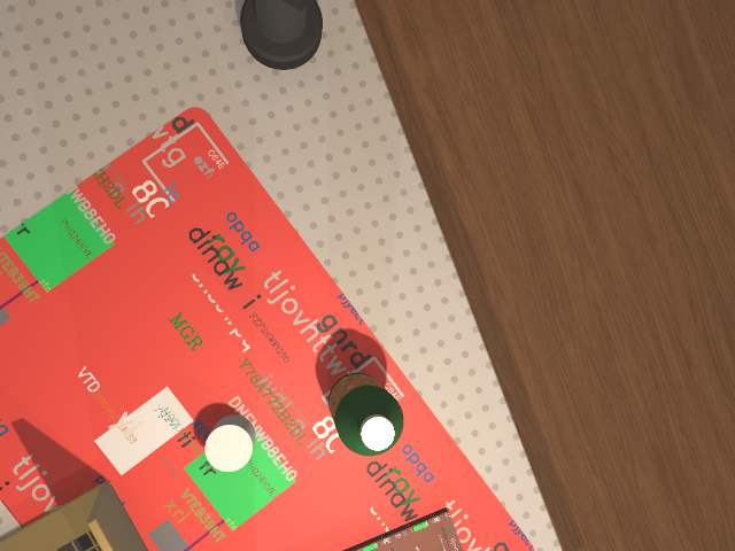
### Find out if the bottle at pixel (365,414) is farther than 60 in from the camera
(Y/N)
N

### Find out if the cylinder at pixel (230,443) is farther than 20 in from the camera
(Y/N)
Y

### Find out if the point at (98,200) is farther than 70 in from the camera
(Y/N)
N

